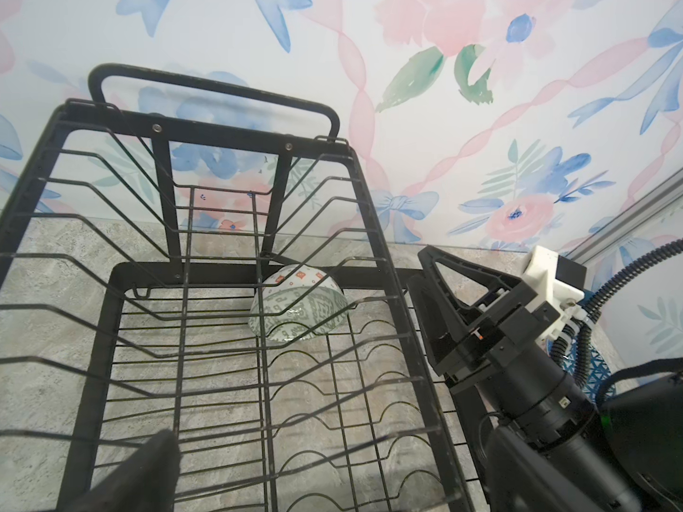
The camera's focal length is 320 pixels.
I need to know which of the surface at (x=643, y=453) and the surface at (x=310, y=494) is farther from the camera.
Given the surface at (x=643, y=453) and the surface at (x=310, y=494), the farther one from the lens is the surface at (x=310, y=494).
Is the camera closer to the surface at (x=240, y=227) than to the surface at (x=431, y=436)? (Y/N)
N
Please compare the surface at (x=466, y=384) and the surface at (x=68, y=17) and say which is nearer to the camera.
Comparing the surface at (x=466, y=384) and the surface at (x=68, y=17), the smaller distance from the camera belongs to the surface at (x=466, y=384).
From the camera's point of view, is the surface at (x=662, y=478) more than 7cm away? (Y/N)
Y
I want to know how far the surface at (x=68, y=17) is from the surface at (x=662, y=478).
From the surface at (x=68, y=17) to the surface at (x=662, y=478) it is 52.8cm.
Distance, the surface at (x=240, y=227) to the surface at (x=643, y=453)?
The direct distance between the surface at (x=240, y=227) and the surface at (x=643, y=453) works out to 49.2cm.
